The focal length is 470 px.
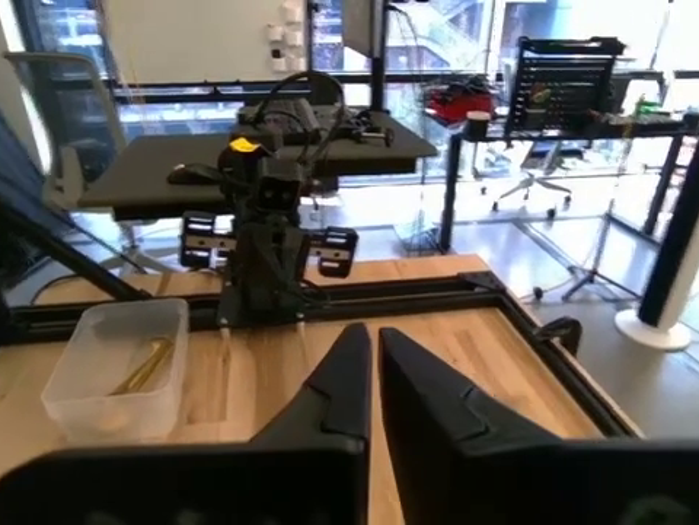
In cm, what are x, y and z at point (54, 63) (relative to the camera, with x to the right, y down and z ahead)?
(-119.0, -80.2, 185.3)

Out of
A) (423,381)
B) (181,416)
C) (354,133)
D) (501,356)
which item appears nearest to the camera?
(423,381)

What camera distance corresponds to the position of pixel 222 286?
761 millimetres

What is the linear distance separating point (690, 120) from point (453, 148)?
3.943ft

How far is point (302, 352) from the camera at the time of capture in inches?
25.05

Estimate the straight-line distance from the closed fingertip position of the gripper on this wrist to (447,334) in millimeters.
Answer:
587

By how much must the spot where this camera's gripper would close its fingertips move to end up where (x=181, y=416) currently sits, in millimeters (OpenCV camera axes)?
(-199, 156, 419)

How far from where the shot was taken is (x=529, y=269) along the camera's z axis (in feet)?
8.857

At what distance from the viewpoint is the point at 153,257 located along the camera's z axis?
2.451 m

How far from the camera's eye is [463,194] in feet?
11.957

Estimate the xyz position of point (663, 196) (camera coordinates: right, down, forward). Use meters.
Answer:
(2.006, -0.424, 3.025)

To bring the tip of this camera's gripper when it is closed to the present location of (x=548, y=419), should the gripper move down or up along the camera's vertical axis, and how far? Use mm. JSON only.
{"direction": "down", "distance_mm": 158}

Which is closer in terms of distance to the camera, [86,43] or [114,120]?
[114,120]

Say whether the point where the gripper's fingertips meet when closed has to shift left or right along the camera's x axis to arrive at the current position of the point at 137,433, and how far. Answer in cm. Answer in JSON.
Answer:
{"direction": "left", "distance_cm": 23.4}

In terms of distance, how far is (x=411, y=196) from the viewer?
11.541 feet

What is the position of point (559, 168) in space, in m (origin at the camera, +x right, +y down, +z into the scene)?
(1.598, -0.714, 3.594)

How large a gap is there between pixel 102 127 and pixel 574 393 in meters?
2.155

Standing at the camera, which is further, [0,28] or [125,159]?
[0,28]

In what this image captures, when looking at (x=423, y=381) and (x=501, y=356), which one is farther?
(x=501, y=356)

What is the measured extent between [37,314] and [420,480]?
0.758 metres

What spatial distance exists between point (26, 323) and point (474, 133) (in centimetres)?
204.5

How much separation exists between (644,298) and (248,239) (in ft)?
7.210

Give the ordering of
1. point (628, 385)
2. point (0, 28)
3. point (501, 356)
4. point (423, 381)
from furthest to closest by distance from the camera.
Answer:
point (0, 28), point (628, 385), point (501, 356), point (423, 381)

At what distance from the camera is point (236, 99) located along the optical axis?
10.181 feet

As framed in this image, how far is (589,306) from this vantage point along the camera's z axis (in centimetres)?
233.9

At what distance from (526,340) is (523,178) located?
317.0 cm

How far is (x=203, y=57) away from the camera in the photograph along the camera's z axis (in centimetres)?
293.3
